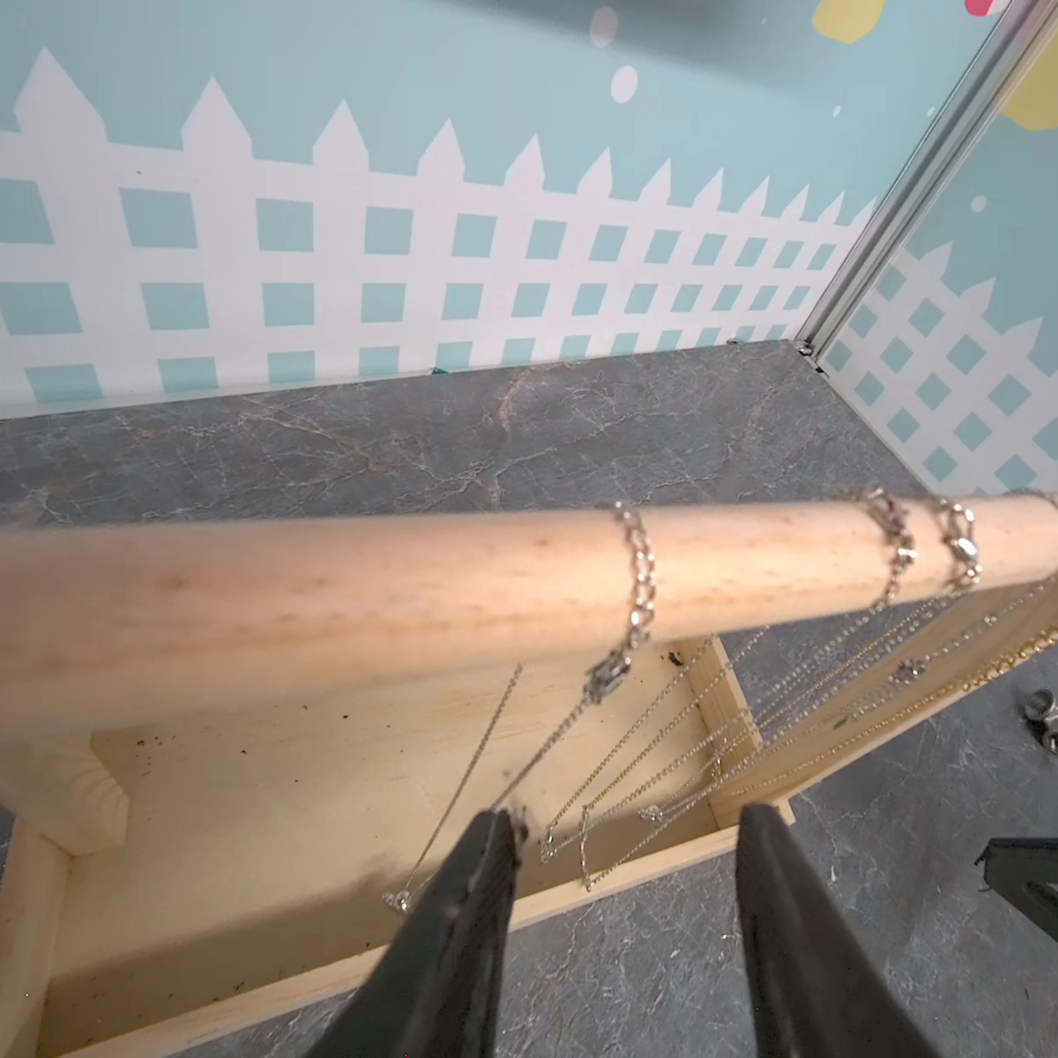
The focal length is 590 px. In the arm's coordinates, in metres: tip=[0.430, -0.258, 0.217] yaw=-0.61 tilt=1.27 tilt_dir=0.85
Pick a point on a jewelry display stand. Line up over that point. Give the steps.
Jewelry display stand: pixel (214, 699)
Where the gripper would land: (441, 1016)
Gap right in the image ≈ -0.054 m
Gap up in the image ≈ -0.003 m
Image right, in the arm's axes = (cos(yaw), sin(yaw)) = (cos(-0.61), sin(-0.61)) = (0.820, -0.573)
Image up, in the arm's axes = (-sin(yaw), cos(yaw)) = (0.573, 0.820)
Move = gap right × image right + gap up × image up = -0.054 × (0.820, -0.573) + (-0.003) × (0.573, 0.820) = (-0.046, 0.028) m
New position = tip + move = (0.430, -0.258) + (-0.046, 0.028) = (0.384, -0.230) m
Distance to move = √((-0.046)² + 0.028²) = 0.054 m
Already lined up (within 0.02 m)? 0.054 ≥ 0.02, so no
